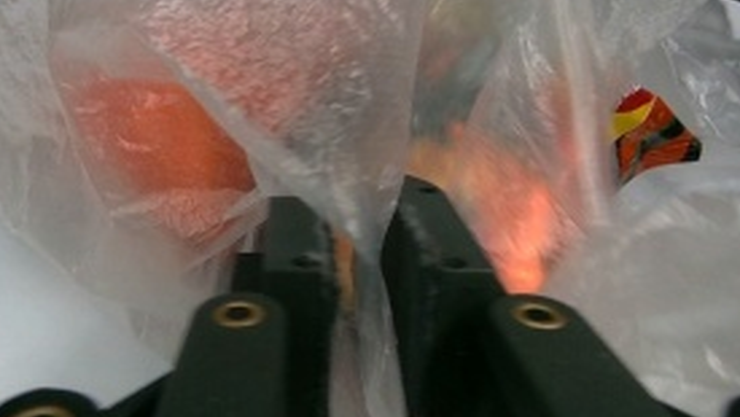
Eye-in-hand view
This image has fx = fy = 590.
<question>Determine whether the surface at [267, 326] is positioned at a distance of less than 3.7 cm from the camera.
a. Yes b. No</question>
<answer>b</answer>
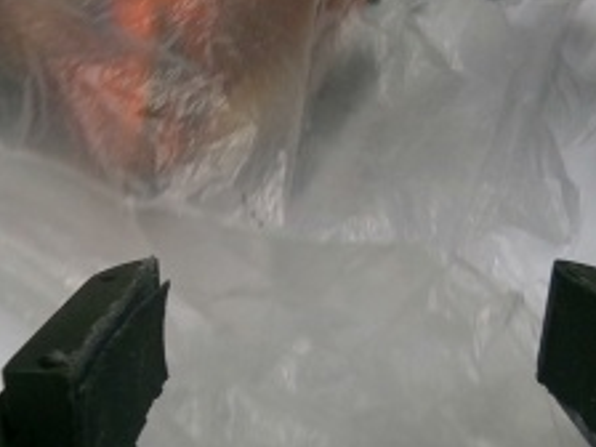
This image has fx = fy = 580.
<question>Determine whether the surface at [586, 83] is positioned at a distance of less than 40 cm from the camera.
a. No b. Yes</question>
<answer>b</answer>
